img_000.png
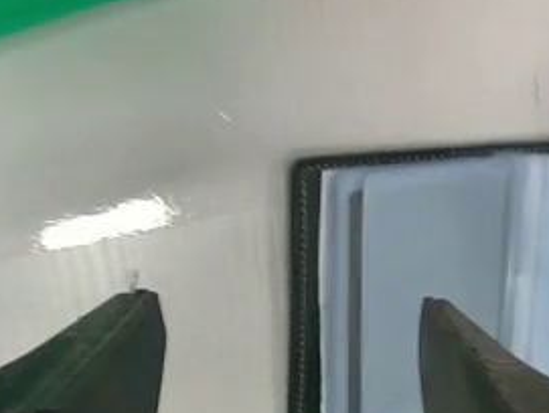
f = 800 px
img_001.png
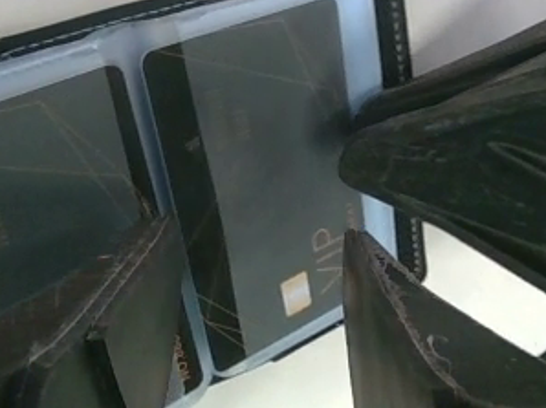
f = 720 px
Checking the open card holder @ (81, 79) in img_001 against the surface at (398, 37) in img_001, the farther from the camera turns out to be the surface at (398, 37) in img_001.
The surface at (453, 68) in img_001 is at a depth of seventeen centimetres.
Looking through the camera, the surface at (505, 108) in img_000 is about twenty-eight centimetres away.
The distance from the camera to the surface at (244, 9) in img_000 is twenty-four centimetres.
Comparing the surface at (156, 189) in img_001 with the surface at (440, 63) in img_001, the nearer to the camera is the surface at (156, 189) in img_001.
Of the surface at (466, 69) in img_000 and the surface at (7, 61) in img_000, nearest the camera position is the surface at (7, 61) in img_000.
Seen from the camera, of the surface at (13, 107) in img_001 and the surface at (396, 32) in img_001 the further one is the surface at (396, 32) in img_001.
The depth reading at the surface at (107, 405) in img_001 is nine centimetres.
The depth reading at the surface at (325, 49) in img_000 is twenty-five centimetres.
